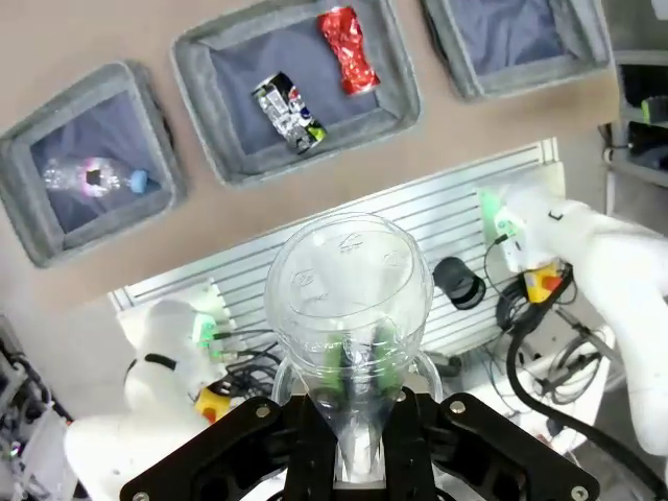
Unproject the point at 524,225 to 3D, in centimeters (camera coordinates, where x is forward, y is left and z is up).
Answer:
(70.1, -37.4, 6.2)

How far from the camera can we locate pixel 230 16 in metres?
0.387

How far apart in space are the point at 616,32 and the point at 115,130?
2146 mm

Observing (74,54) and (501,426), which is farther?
(74,54)

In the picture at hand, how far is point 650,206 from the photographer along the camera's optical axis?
176.1 centimetres

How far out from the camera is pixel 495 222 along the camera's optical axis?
77.6 centimetres

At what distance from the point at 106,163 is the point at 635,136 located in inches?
80.79

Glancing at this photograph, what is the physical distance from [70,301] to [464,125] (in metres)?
0.746

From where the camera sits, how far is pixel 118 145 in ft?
1.568

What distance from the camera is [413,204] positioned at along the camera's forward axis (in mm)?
752

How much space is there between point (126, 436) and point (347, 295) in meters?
0.491

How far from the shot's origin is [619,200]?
172.0 centimetres

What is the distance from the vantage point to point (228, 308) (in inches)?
30.31

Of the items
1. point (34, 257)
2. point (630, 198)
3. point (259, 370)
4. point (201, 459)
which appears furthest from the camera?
point (630, 198)

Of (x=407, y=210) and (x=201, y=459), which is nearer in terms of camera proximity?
(x=201, y=459)

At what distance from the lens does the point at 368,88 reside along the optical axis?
0.466 m

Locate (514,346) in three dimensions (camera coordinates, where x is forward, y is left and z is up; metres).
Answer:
(0.628, -0.319, -0.162)

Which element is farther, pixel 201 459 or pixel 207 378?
pixel 207 378

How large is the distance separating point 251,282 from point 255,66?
43.1 centimetres

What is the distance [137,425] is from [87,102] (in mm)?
470

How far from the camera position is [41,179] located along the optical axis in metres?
0.466

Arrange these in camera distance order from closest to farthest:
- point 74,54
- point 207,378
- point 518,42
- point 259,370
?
point 74,54
point 518,42
point 207,378
point 259,370

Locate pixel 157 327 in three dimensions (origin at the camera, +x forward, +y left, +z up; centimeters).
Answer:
(67.8, 35.8, -13.8)
